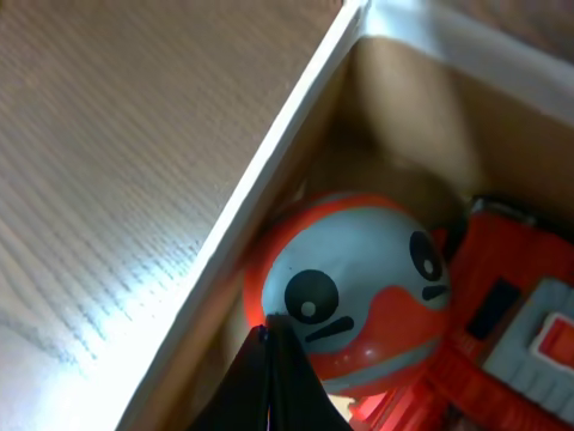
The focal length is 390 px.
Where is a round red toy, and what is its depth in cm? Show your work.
Pixel: (350, 287)
Edges: (277, 223), (428, 356)
Span in pixels = sqrt((428 - 277)^2 + (356 - 223)^2) = 201 px
Real span: about 5.2 cm
Distance from the camera = focal length * real span / span in pixels = 390 * 5.2 / 201 = 10.1 cm
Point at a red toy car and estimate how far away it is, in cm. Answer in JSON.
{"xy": [537, 323], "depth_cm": 10.7}
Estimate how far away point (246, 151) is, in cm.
16.7
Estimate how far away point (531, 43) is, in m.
0.154
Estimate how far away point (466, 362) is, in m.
0.110
